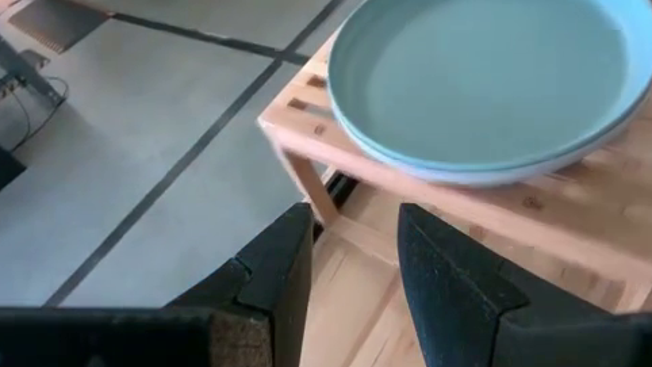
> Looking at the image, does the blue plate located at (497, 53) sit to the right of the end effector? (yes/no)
yes
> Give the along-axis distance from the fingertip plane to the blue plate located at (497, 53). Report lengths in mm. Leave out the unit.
184
